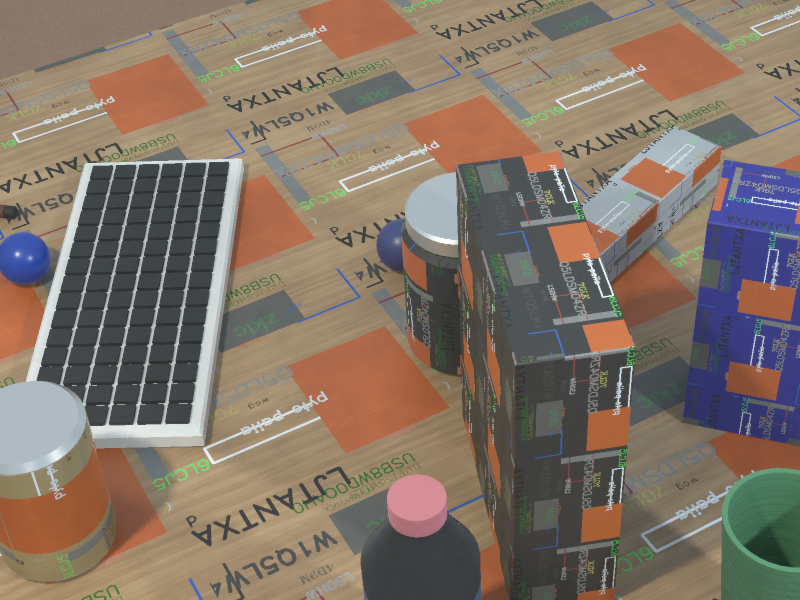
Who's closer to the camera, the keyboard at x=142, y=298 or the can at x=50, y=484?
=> It looks like the can is nearer.
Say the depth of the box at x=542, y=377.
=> Roughly 745mm.
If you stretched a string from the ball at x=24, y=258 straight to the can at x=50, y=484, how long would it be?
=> Looks like 285mm.
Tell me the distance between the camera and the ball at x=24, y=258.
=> The camera is 1095mm from the ball at x=24, y=258.
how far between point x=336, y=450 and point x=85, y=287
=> 246mm or so.
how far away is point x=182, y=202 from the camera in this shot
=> About 1159mm from the camera.
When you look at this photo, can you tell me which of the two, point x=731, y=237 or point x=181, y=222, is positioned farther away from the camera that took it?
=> It would be point x=181, y=222.
